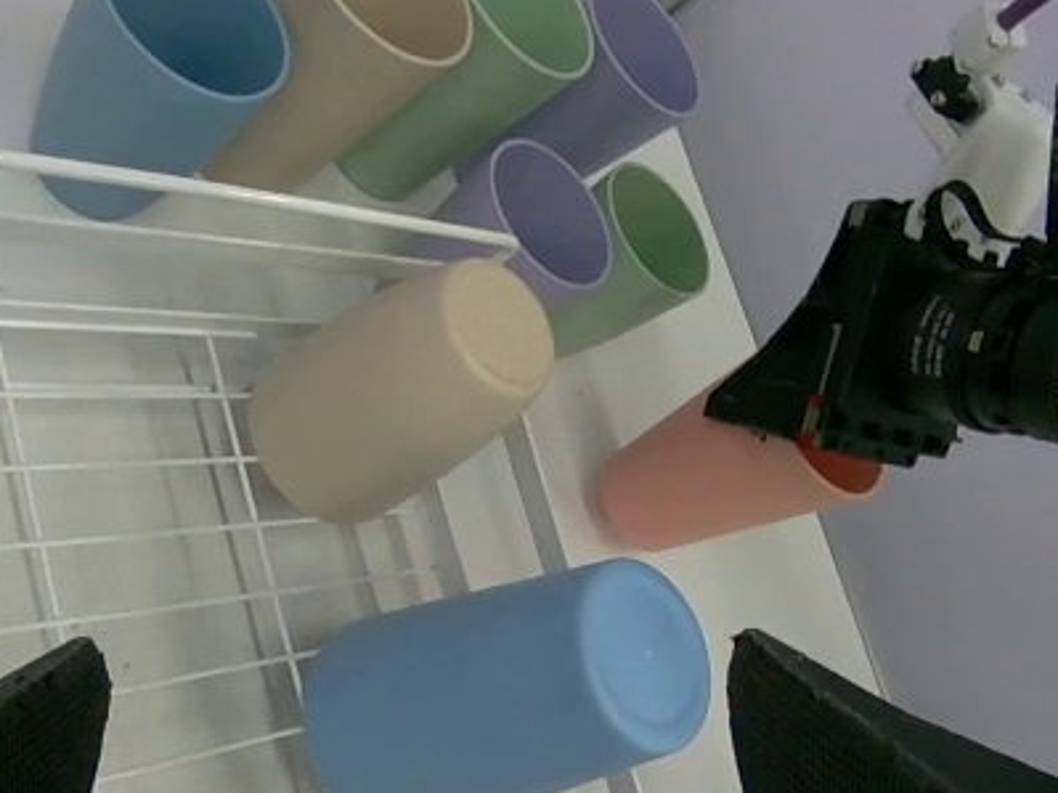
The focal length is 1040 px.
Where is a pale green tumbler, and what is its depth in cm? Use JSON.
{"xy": [502, 64], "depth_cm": 46.6}
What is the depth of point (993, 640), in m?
0.748
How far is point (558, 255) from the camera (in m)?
0.517
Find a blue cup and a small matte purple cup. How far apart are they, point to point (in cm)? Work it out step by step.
Blue cup: pixel (454, 709), depth ≈ 32.7 cm
Small matte purple cup: pixel (521, 192), depth ≈ 51.0 cm
Offset in the image plane ≈ 22.5 cm
Depth offset = 51.0 - 32.7 = 18.3 cm
Straight-line distance = √(offset in the image plane² + depth offset²) = √(22.5² + 18.3²) = 29.0 cm
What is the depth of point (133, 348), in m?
0.438
